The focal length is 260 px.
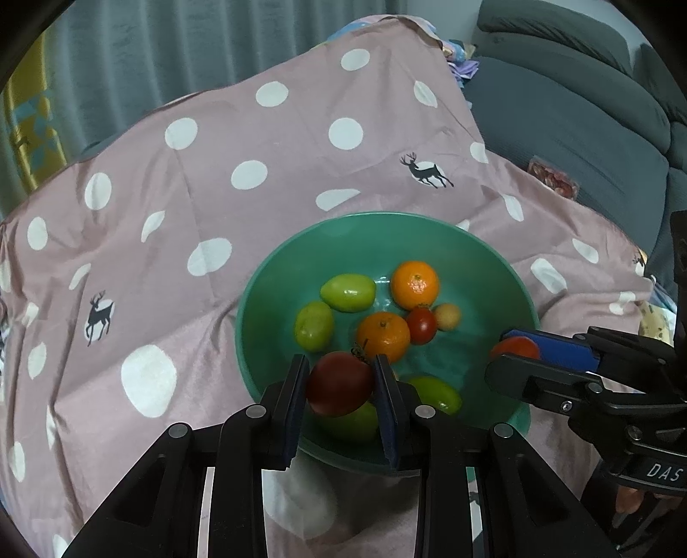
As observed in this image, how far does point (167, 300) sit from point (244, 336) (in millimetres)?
192

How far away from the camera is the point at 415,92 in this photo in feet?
1.316

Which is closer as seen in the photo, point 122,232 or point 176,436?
point 176,436

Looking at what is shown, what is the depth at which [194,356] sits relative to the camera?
0.198 m

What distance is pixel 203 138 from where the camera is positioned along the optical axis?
39.2cm

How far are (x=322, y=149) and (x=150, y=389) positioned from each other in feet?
1.542

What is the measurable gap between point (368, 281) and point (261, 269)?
0.100 m

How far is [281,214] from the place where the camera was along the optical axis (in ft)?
1.192

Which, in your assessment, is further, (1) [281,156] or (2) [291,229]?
(1) [281,156]

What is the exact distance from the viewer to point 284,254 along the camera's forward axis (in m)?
0.206

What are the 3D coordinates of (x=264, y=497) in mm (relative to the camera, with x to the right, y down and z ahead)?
(-54, 143, 139)

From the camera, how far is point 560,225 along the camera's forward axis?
1.272 ft

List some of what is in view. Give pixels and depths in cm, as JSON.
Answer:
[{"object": "dark red tomato", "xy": [339, 383], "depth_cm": 10.3}, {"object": "green fruit", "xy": [351, 423], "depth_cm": 15.8}, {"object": "teal green bowl", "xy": [274, 275], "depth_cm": 20.1}, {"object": "pink bedsheet", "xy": [180, 267], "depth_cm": 30.7}]

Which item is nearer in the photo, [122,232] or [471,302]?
[471,302]

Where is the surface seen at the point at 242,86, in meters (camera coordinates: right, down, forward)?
(-0.206, -0.432, 0.397)

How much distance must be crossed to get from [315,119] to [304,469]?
542mm

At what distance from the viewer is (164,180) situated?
1.249 ft

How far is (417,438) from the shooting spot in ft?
0.231
